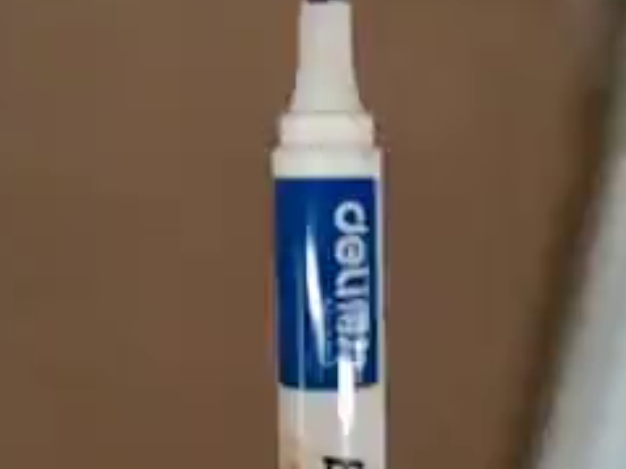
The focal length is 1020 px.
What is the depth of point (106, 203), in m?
0.306
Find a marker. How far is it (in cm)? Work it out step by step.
Location: (328, 242)
Endpoints: (282, 429), (384, 427)
Size in the image = √((384 - 282)² + (429 - 427)²) = 102 px
True size ≈ 1.3 cm
Distance = focal length · true size / size in the image = 1020 · 1.3 / 102 = 13.0 cm
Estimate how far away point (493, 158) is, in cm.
30.4
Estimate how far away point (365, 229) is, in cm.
13.0
